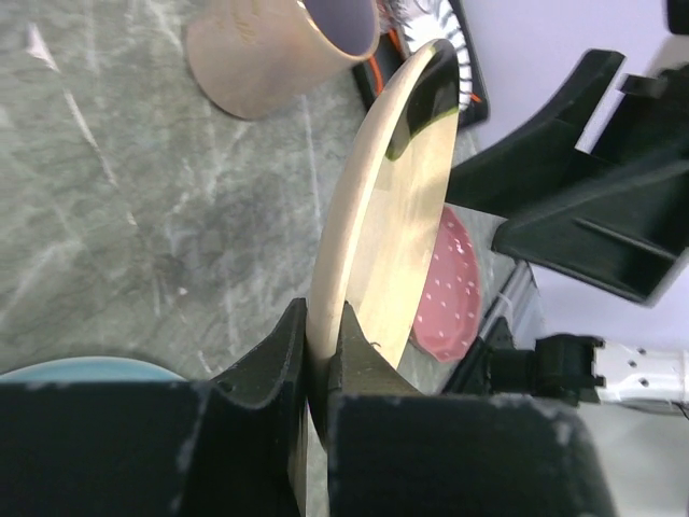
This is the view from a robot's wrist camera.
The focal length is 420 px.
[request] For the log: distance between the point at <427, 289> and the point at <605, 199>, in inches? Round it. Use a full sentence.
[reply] A straight line from the point at <427, 289> to the point at <605, 199> would be 13in long.
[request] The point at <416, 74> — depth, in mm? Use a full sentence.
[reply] From where the picture was taken, the point at <416, 74> is about 120mm away.
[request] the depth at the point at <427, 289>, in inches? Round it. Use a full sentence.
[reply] Relative to the camera, the point at <427, 289> sits at a depth of 20in.
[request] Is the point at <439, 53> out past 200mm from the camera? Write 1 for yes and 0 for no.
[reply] 0
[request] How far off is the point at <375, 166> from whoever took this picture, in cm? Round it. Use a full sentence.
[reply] The camera sees the point at <375, 166> at a depth of 10cm.
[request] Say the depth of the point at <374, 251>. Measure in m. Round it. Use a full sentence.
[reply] The camera is separated from the point at <374, 251> by 0.19m.
